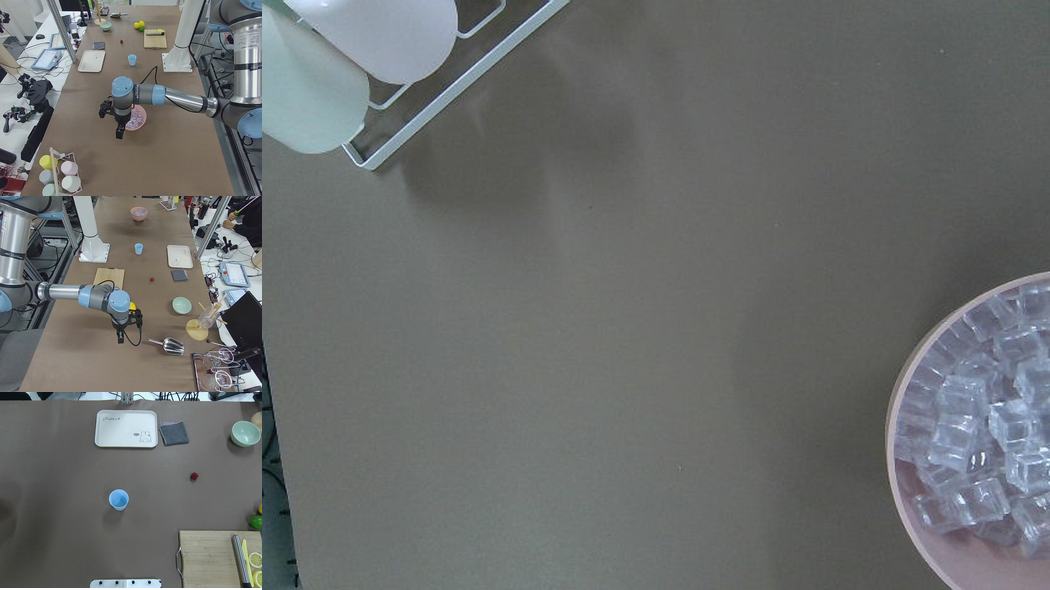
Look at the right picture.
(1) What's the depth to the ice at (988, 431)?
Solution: 33.8cm
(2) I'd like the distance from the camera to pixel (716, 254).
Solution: 42.6cm
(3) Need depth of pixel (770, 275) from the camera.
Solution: 42.0cm
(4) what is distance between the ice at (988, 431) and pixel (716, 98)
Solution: 28.7cm
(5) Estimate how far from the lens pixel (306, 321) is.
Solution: 47.6cm
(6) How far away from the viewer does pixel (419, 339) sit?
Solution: 46.1cm
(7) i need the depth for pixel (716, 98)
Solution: 42.6cm
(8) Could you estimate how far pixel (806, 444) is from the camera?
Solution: 41.7cm
